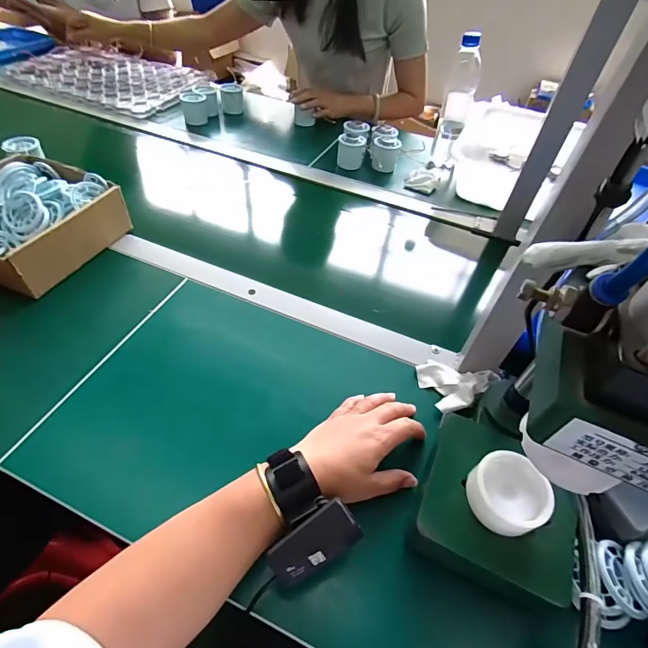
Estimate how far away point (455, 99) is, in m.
0.704
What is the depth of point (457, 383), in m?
0.431
